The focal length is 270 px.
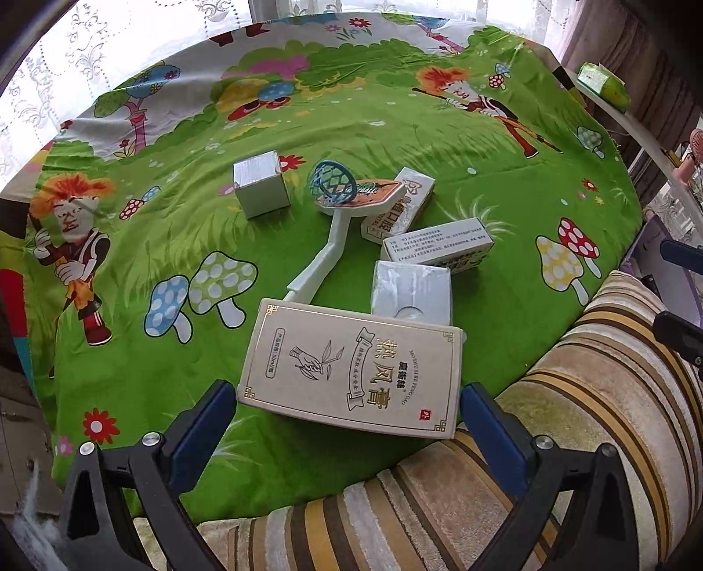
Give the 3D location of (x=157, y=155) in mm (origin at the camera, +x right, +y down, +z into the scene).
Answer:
(-261, -206, 265)

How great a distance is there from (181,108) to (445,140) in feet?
1.26

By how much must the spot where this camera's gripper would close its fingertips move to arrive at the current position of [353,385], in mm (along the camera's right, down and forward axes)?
(3, -1, -22)

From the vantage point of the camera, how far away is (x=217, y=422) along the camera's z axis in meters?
0.09

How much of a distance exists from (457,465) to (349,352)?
0.08m

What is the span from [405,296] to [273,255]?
111mm

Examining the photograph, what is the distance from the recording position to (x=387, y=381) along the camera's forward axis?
109 mm

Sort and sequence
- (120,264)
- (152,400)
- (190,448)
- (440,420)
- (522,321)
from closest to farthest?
(190,448), (440,420), (152,400), (522,321), (120,264)

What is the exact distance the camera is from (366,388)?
108 millimetres

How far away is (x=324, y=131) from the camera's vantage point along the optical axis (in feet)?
0.87

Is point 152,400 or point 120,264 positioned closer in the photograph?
point 152,400

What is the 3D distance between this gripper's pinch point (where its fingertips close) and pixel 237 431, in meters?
0.08

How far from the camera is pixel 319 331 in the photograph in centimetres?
11.8

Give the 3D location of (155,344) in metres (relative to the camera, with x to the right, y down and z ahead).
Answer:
(-0.143, 0.030, 0.164)

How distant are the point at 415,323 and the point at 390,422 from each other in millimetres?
45

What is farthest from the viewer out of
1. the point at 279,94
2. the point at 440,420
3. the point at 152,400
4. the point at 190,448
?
the point at 279,94

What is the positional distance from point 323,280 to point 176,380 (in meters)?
0.13

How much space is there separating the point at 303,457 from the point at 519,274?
203 millimetres

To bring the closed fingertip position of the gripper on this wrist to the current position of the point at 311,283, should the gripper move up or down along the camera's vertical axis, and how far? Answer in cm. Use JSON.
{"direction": "up", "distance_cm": 4.8}

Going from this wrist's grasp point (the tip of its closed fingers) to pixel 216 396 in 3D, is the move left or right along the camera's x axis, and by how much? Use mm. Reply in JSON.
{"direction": "left", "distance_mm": 51}

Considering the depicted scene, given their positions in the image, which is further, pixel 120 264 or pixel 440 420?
pixel 120 264

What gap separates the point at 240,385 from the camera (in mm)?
109

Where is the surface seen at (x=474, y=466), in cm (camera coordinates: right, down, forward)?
(6.0, 7.7, 10.1)

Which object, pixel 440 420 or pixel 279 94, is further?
pixel 279 94

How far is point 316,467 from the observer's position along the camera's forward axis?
0.14m

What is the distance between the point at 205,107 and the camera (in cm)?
29.0

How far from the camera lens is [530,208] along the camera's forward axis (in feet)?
0.70
